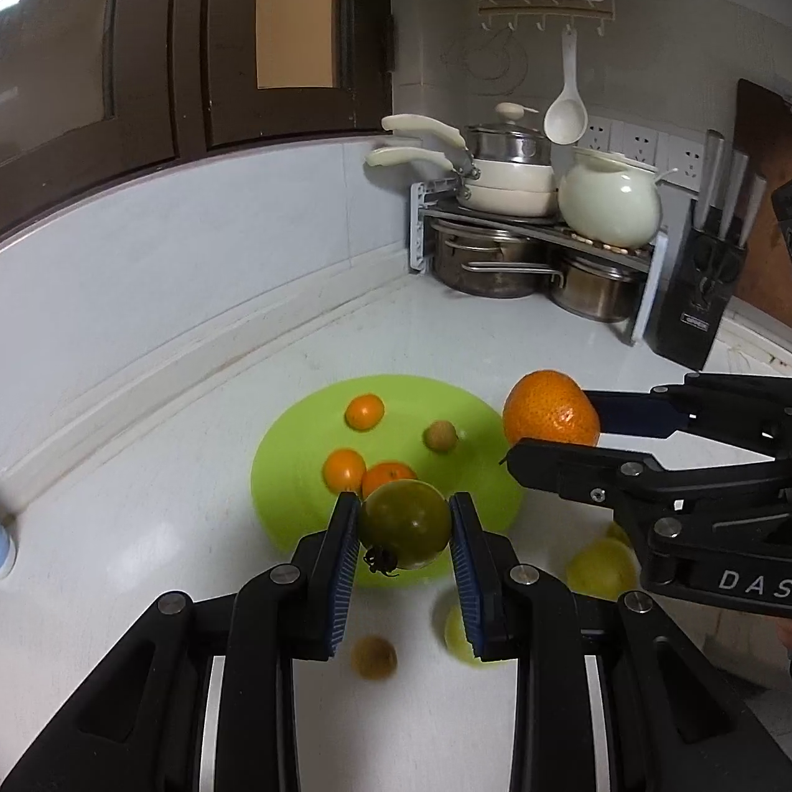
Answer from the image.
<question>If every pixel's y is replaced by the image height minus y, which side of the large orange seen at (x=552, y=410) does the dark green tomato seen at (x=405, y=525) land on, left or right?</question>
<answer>left</answer>
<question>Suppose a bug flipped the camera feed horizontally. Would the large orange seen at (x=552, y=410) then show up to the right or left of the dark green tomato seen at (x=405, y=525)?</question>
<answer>left</answer>
